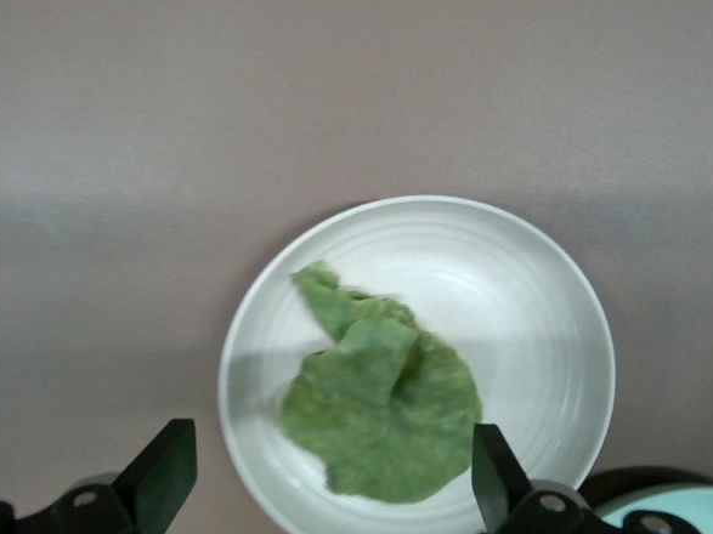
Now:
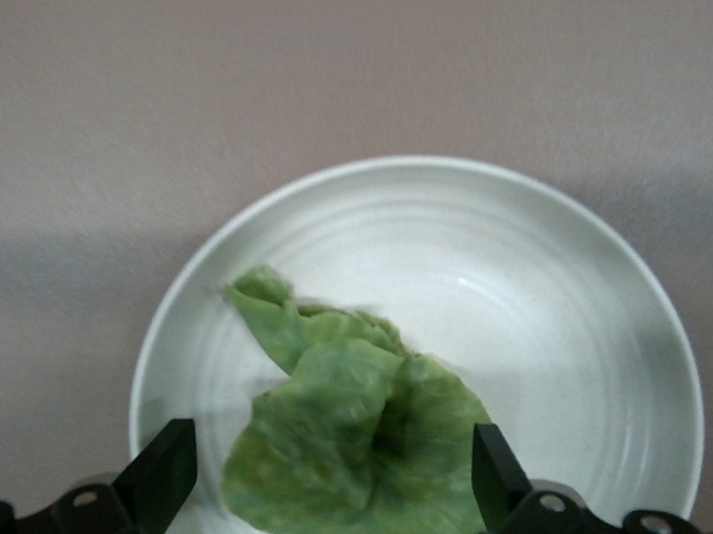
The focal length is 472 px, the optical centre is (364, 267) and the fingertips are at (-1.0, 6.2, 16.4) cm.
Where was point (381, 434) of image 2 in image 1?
[398, 386]
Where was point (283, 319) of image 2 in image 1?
[335, 300]
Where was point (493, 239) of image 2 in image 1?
[487, 254]
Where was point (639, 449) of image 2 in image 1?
[572, 407]
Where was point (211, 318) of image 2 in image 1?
[282, 295]
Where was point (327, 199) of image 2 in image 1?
[373, 218]
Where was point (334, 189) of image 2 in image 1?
[379, 212]
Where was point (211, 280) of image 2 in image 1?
[285, 269]
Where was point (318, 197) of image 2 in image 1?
[368, 216]
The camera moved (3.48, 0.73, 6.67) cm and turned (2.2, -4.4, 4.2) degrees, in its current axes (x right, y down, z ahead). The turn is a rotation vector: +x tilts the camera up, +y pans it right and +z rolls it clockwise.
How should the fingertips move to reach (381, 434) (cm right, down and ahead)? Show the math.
In image 1: (398, 386)
Lens distortion: small
Without the rotation = (398, 386) rotated by (-2.2, 4.4, -4.2) degrees = (445, 402)
Disparity in x = 445 - 381 = 64 px
Pixels from centre = 445 - 364 = 81 px
Depth = (focal length * move right - pixels from centre * move ahead) / disparity = (472 * 3.48 - 81 * 6.67) / 64 = (1642.56 - 540.27) / 64 = 1102.29 / 64 = 17.2 cm
Right of the camera = (x - centre x) * depth / focal length = (381 - 364) * 17.2 / 472 = 0.6 cm
Down from the camera = (y - centre y) * depth / focal length = (434 - 267) * 17.2 / 472 = 6.1 cm
Offset = (right, down, depth) - fingertips = (0.6, 6.1, 17.2) - (-1.0, 6.2, 16.4) = (1.6, -0.1, 0.8) cm
Between the fingers? maybe
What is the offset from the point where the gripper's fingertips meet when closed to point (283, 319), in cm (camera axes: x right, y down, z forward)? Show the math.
In image 1: (335, 300)
Lens distortion: small
Without the rotation = (335, 300) rotated by (-2.2, 4.4, -4.2) degrees = (374, 319)
Disparity in x = 374 - 283 = 91 px
Pixels from centre = 374 - 364 = 10 px
Depth = (focal length * move right - pixels from centre * move ahead) / disparity = (472 * 3.48 - 10 * 6.67) / 91 = (1642.56 - 66.7) / 91 = 1575.86 / 91 = 17.3 cm
Right of the camera = (x - centre x) * depth / focal length = (283 - 364) * 17.3 / 472 = -3.0 cm
Down from the camera = (y - centre y) * depth / focal length = (319 - 267) * 17.3 / 472 = 1.9 cm
Offset = (right, down, depth) - fingertips = (-3.0, 1.9, 17.3) - (-1.0, 6.2, 16.4) = (-2.0, -4.3, 0.9) cm
Between the fingers? no
